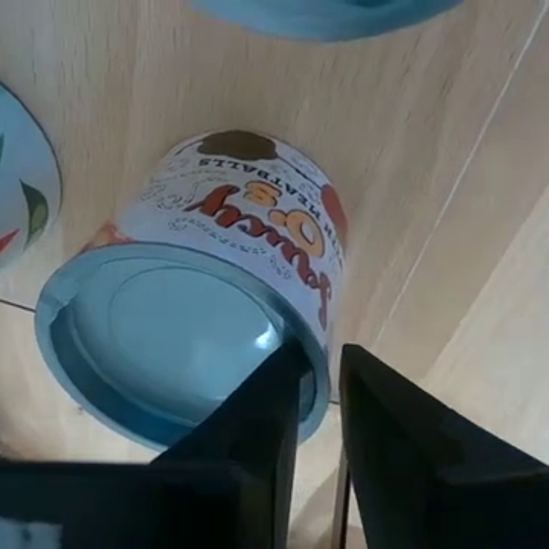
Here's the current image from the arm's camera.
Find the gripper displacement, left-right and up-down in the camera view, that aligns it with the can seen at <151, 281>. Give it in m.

Left 0.038 meters, up 0.016 meters.

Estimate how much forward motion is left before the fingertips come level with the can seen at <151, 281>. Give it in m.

About 0.011 meters.

